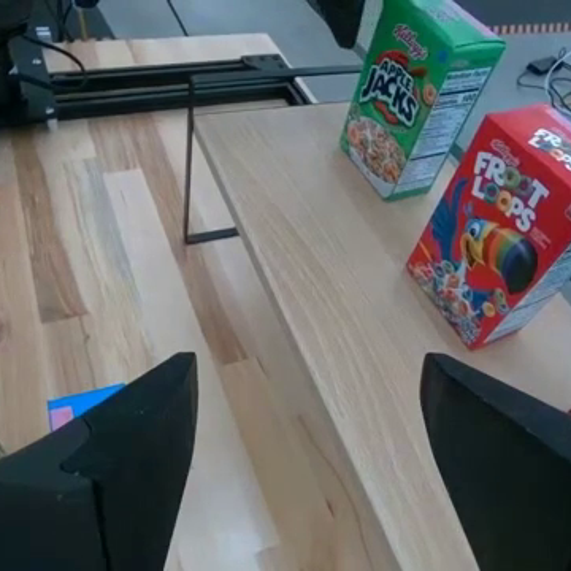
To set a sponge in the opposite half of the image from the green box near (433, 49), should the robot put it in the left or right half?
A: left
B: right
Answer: A: left
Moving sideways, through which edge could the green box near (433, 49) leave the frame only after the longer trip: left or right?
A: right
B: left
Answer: B: left
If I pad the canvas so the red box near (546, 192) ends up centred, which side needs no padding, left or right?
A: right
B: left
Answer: B: left
